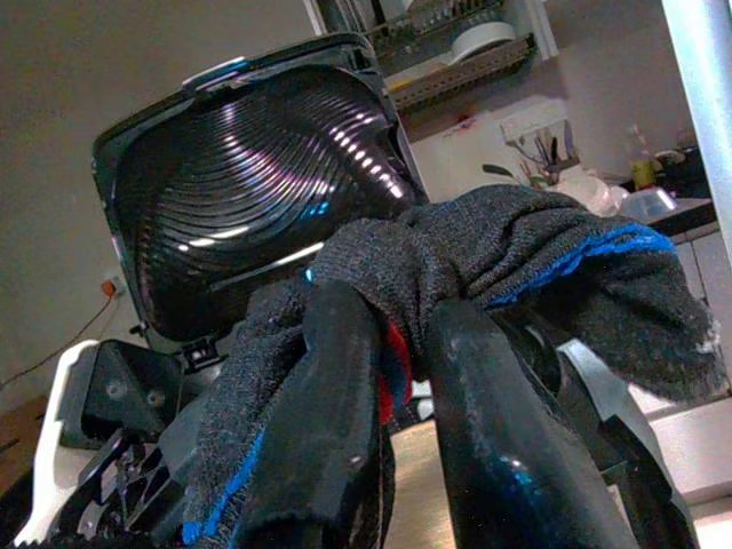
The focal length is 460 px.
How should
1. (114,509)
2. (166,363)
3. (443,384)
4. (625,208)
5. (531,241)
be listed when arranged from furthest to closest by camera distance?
(625,208)
(166,363)
(114,509)
(531,241)
(443,384)

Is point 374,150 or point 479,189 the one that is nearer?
point 479,189

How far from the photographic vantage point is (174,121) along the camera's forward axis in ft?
2.154

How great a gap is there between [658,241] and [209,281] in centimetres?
65.4

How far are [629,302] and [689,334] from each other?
0.48 inches

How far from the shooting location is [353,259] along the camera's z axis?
0.325 ft

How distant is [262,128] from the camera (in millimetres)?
640

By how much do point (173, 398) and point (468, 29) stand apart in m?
1.403

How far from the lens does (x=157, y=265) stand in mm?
673

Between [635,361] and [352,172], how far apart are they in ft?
1.829

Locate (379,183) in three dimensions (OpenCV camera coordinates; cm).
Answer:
(1.8, -11.5, 63.3)

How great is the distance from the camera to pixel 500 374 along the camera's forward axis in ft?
0.219

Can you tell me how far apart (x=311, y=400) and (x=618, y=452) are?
0.348 metres

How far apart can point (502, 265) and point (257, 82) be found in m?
0.627

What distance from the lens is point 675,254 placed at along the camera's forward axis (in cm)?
9.7

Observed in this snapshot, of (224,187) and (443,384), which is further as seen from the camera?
(224,187)

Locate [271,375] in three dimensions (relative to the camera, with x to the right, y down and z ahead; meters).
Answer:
(-0.020, 0.023, 0.098)

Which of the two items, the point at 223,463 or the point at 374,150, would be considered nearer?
the point at 223,463

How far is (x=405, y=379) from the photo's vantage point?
90mm

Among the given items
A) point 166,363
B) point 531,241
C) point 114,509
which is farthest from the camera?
point 166,363

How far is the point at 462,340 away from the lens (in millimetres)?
75

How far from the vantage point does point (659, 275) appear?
95mm

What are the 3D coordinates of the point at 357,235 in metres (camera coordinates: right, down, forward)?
(-0.002, -0.007, 0.104)
